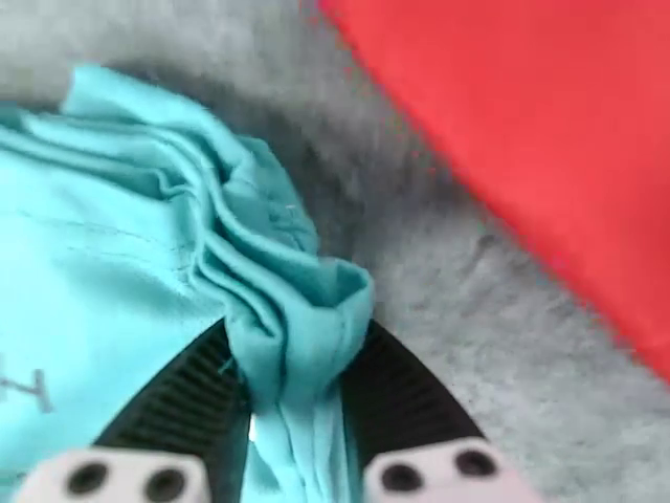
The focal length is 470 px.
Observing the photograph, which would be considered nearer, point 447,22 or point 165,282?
point 447,22

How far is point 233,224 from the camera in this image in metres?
0.108

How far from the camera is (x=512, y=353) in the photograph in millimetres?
136

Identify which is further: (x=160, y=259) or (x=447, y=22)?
(x=160, y=259)

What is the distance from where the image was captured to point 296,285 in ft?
0.356

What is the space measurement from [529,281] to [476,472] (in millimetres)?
63

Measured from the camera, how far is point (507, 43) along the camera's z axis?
94mm

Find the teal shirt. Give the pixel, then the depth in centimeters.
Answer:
(137, 252), 12.5 centimeters

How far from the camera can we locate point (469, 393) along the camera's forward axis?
0.471ft

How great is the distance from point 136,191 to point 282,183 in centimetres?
3.7

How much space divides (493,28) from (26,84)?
4.64 inches

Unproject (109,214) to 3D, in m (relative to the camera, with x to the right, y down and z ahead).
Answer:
(-0.056, -0.008, 0.121)

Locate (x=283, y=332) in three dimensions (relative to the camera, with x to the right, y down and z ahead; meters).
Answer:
(-0.010, 0.019, 0.105)

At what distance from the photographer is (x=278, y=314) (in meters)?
0.106

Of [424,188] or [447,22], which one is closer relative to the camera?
[447,22]

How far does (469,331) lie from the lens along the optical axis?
0.135m

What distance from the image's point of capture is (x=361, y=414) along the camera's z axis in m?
0.092

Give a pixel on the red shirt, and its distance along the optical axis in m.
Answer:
(534, 135), 0.098 m

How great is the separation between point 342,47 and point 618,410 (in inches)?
5.00
